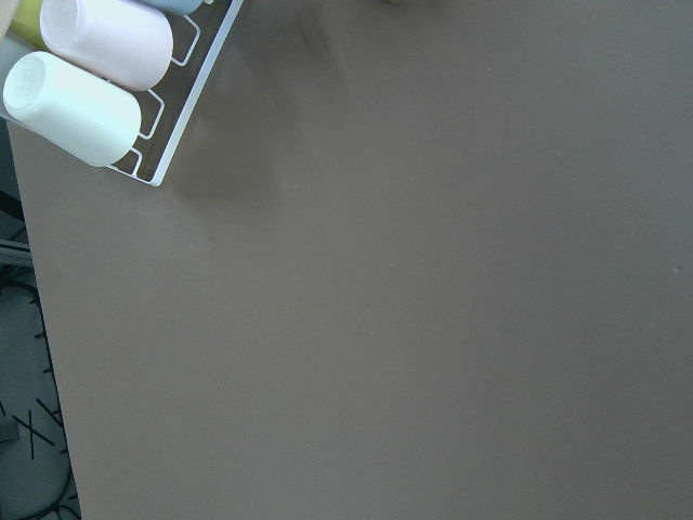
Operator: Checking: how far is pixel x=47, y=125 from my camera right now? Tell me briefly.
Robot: Roughly 39.1 cm.
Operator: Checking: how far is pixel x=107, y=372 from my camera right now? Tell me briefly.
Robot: Roughly 51.5 cm.
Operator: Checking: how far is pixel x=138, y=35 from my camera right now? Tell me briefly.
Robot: Roughly 41.5 cm.
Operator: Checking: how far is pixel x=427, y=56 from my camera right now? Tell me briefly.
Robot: Roughly 47.7 cm.
